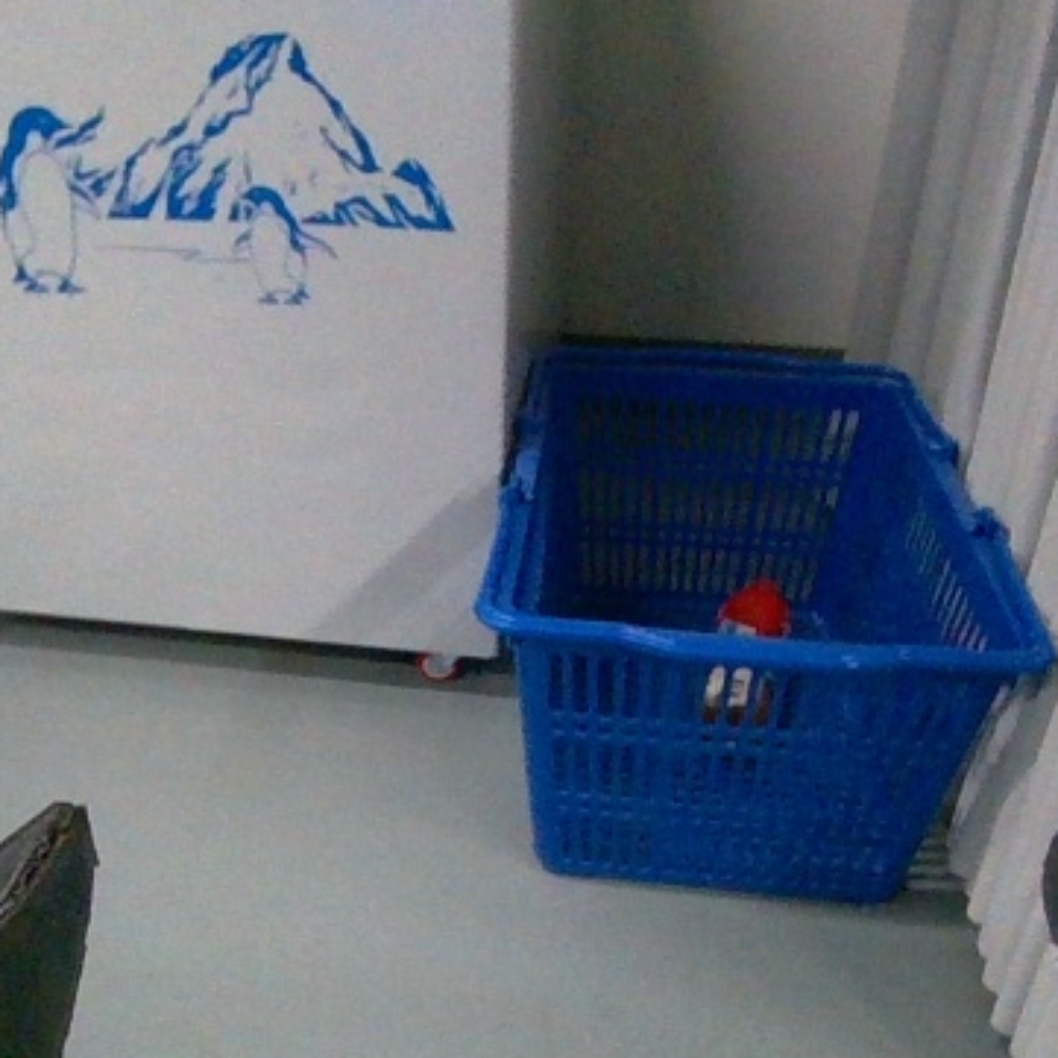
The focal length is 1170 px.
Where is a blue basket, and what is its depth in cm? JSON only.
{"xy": [634, 781], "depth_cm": 79.4}
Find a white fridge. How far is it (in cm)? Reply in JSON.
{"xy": [180, 150], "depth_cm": 78.7}
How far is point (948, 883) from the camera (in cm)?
86.4
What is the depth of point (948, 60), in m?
0.95
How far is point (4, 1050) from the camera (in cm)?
8.5
